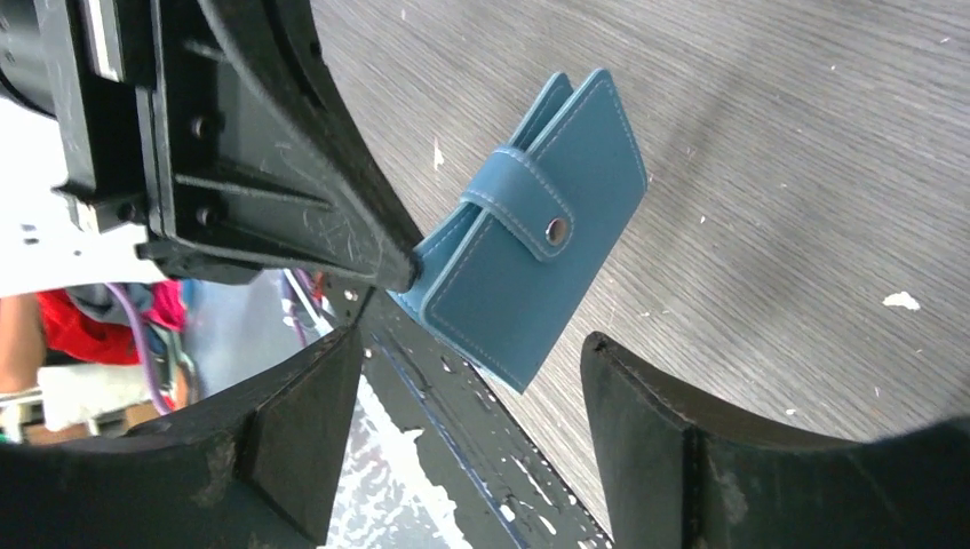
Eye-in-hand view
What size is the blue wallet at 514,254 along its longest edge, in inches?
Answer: 4.1 inches
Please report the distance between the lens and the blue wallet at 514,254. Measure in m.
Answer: 0.162 meters
